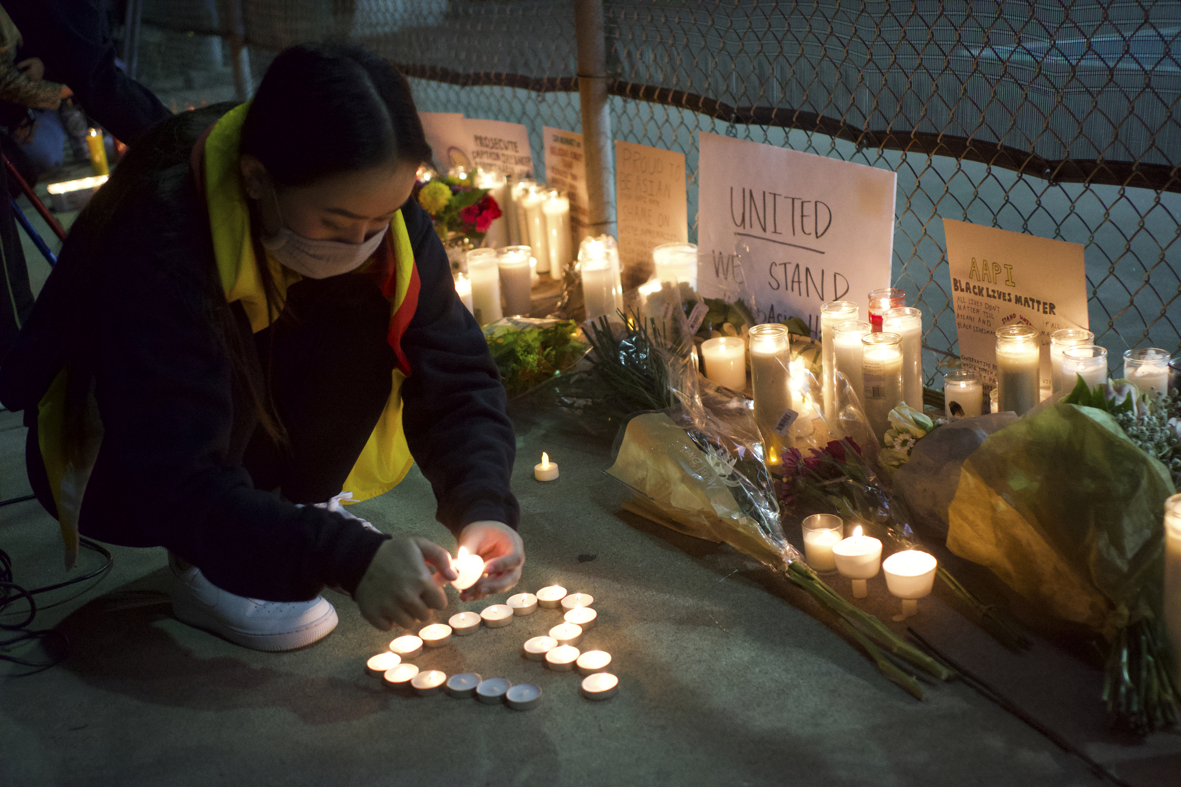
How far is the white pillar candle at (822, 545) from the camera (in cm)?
208.0
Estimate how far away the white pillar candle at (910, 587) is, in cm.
190.1
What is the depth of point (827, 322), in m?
2.475
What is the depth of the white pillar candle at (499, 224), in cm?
424.6
